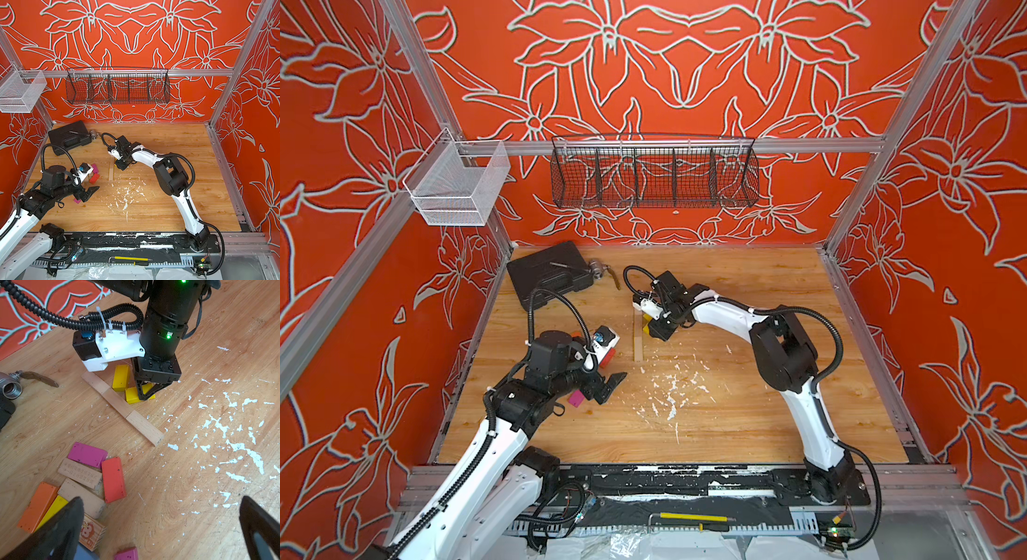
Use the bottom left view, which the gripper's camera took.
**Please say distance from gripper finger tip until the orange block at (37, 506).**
Around 253 mm.

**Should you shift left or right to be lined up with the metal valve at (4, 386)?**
Left.

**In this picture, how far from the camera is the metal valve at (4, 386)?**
Around 320 mm.

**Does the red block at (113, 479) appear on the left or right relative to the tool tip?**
Left.

